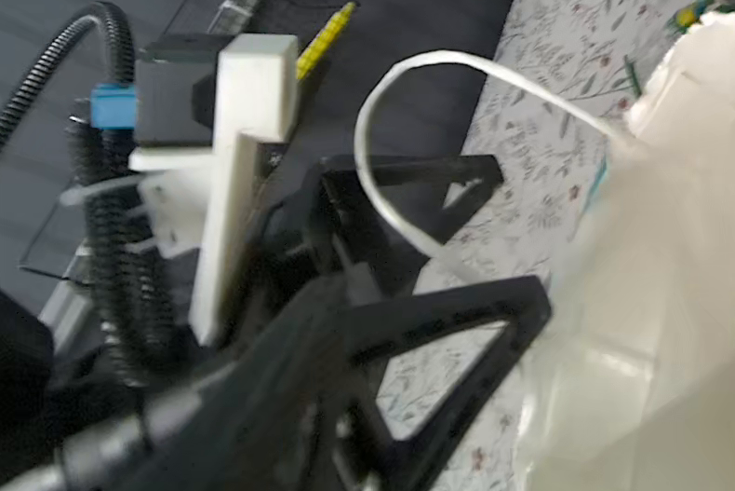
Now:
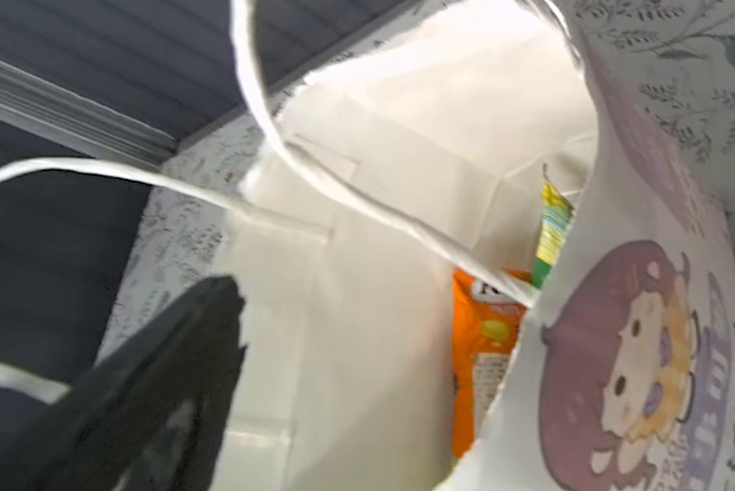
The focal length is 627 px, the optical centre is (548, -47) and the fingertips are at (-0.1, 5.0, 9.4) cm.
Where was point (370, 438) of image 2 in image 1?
[722, 392]
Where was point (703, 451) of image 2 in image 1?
out of view
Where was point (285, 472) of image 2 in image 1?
[646, 405]
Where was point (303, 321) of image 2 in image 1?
[671, 262]
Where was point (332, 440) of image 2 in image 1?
[689, 385]
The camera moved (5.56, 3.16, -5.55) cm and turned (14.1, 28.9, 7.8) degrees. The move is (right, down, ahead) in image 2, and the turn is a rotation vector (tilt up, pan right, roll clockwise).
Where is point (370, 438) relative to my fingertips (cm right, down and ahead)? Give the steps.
Same point in image 1: (722, 392)
Lens distortion: small
With the camera's turn undone = (722, 392) rotated by (-14.1, -28.9, -7.8) degrees = (483, 637)
Disparity in y = 637 - 438 = 199 px
Pixels from centre = 637 - (-47) = 684 px
Depth = (focal length * move down - pixels from centre * move ahead) / disparity = (627 * 3.16 - 684 * (-5.55)) / 199 = (1981.32 - (-3796.2)) / 199 = 5777.52 / 199 = 29.0 cm
Right of the camera: about -8.2 cm
Down from the camera: about 21.1 cm
Offset = (right, down, depth) - fingertips = (-8.2, 21.1, 29.0) - (-0.1, 5.0, 9.4) = (-8.1, 16.1, 19.6) cm
Would the fingertips close on that exact spot? no
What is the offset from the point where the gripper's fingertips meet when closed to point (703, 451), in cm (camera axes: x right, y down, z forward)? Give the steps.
Same point in image 1: out of view, so can't triangulate
Estimated depth: about 23.8 cm
Right of the camera: about 6.0 cm
Down from the camera: about 17.8 cm
Offset = (right, down, depth) - fingertips = (6.0, 17.8, 23.8) - (-0.1, 5.0, 9.4) = (6.1, 12.8, 14.4) cm
Would the fingertips close on that exact spot? no
